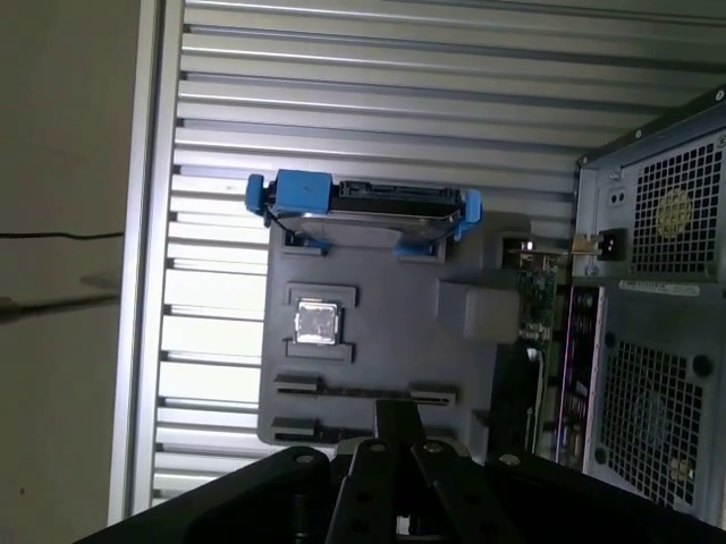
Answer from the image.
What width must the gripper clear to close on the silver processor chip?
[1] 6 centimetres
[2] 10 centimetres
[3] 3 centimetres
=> [3]
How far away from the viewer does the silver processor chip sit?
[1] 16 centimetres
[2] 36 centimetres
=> [2]
